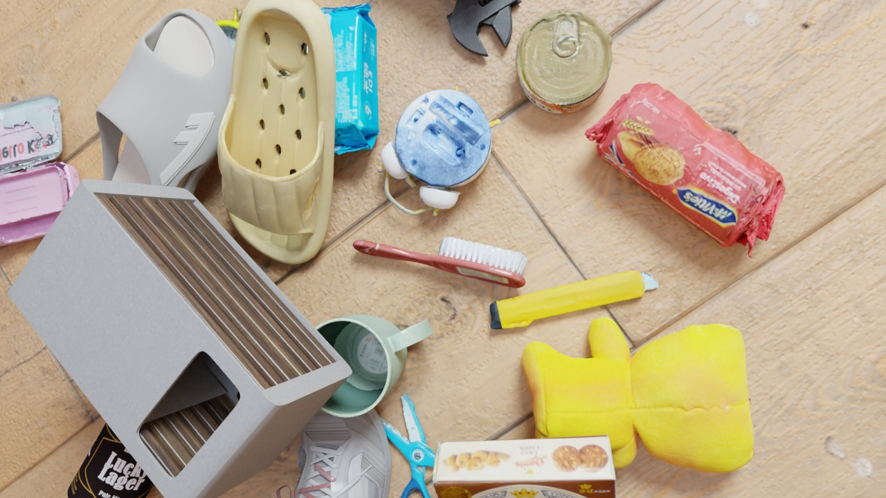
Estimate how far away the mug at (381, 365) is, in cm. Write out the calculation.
Opposite edges: (317, 329), (432, 329)
Real size parallel to the image plane ≈ 10.6 cm
Size in the image = 432 - 317 = 115 px
Focal length ≈ 640 px
Distance = focal length * real size / size in the image = 640 * 10.6 / 115 = 59.0 cm
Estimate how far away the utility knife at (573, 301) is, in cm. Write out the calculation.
Opposite edges: (491, 318), (655, 279)
Real size parallel to the image plane ≈ 15.8 cm
Size in the image = sqrt((655 - 491)^2 + (318 - 279)^2) = 169 px
Distance = focal length * real size / size in the image = 640 * 15.8 / 169 = 59.8 cm
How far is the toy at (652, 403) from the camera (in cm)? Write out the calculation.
Opposite edges: (528, 387), (749, 398)
Real size parallel to the image plane ≈ 19.2 cm
Size in the image = sqrt((749 - 528)^2 + (398 - 387)^2) = 221 px
Distance = focal length * real size / size in the image = 640 * 19.2 / 221 = 55.6 cm
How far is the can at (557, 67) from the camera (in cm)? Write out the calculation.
Opposite edges: (563, 10), (563, 113)
Real size parallel to the image plane ≈ 9.5 cm
Size in the image = 113 - 10 = 103 px
Distance = focal length * real size / size in the image = 640 * 9.5 / 103 = 59.0 cm
